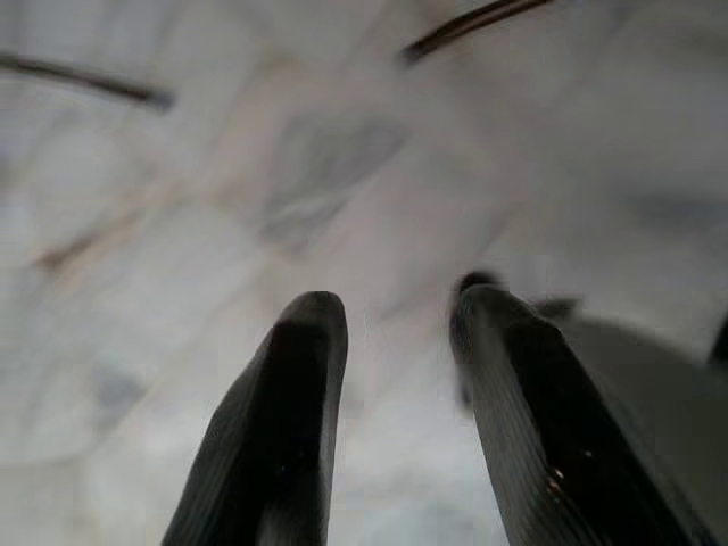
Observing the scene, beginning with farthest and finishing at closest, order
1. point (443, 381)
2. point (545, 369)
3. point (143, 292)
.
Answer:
point (143, 292) > point (443, 381) > point (545, 369)

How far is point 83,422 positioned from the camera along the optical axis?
0.745 meters

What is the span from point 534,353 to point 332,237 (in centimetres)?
59.0

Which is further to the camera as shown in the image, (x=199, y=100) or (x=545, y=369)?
(x=199, y=100)

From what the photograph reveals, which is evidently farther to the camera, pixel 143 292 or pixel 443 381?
pixel 143 292

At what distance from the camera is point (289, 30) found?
72.5 cm

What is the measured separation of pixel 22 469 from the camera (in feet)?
2.510

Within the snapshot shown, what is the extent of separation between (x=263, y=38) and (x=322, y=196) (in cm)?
28.9

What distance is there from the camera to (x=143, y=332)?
0.727m

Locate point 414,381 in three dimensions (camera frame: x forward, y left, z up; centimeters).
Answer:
(62.4, -6.2, -14.8)

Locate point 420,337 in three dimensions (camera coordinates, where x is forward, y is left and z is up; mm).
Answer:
(623, -70, -88)

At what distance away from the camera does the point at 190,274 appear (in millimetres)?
714

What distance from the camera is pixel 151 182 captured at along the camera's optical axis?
2.400 feet

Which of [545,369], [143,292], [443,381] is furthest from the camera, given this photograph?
[143,292]

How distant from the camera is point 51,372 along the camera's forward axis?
753mm

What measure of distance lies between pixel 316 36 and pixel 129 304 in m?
0.512

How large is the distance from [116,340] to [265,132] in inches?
15.93

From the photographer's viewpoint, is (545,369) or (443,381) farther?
(443,381)

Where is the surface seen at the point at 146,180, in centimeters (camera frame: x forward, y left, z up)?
(73.3, 35.2, 14.5)

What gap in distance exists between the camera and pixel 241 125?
717 mm

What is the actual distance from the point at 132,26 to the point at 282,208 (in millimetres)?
407

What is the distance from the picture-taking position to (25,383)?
761 mm

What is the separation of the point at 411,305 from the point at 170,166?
0.438 metres
